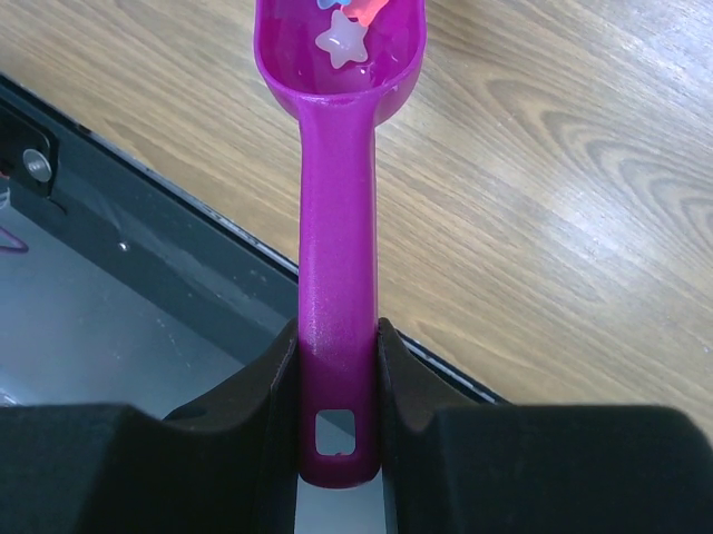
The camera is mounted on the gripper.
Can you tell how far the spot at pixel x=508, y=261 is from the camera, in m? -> 0.292 metres.
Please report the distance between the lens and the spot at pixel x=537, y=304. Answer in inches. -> 11.8 inches.
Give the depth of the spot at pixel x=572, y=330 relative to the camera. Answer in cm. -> 30.0 centimetres.
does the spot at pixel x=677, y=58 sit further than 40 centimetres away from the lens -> No.
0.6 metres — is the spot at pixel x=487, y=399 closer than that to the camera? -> Yes.
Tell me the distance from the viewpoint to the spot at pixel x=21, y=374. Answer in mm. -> 610 millimetres.
